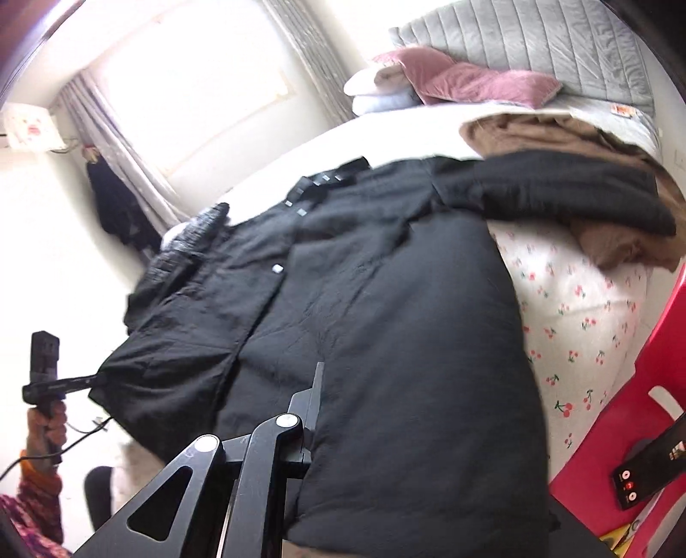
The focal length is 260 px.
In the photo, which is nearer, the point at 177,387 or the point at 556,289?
the point at 556,289

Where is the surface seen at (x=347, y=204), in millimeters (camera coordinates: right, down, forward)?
(9, -174, 468)

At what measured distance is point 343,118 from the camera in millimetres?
2197

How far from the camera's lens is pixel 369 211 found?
0.414m

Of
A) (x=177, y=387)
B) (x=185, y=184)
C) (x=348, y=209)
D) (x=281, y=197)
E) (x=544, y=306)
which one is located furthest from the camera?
(x=185, y=184)

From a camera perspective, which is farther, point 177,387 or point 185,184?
point 185,184

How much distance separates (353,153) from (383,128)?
30.6 centimetres

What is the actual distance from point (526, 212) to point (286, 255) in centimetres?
37.4

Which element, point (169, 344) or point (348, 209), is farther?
point (348, 209)

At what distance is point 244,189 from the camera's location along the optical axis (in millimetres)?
1178

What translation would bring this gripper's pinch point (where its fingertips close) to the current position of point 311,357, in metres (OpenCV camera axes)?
(-0.033, 0.022, 0.135)

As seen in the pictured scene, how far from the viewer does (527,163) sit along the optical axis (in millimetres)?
284

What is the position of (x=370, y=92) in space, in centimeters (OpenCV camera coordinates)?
(16.9, -129.6, 128.2)

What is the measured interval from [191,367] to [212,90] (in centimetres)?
263.4

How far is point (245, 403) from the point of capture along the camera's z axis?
25.3 cm

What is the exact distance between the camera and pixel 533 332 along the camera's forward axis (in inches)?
7.92

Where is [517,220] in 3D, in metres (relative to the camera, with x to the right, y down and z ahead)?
(0.237, -0.108, 0.293)

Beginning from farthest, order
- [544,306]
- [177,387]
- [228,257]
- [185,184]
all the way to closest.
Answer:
[185,184]
[228,257]
[177,387]
[544,306]

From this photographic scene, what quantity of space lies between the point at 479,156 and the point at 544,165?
25.9 cm

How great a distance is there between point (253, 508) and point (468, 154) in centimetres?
67.5

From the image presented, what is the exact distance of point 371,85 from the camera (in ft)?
3.923

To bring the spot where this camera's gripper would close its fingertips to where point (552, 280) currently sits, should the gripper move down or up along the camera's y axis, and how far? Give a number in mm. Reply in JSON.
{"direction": "up", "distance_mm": 57}

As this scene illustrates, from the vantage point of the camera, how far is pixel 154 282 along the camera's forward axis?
2.115 feet

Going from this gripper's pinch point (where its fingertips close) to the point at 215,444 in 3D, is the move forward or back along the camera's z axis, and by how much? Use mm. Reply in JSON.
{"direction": "back", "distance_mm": 67}

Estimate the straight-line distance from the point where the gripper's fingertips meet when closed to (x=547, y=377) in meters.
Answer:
0.180

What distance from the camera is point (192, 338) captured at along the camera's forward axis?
1.207 feet

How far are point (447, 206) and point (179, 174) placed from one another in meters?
2.472
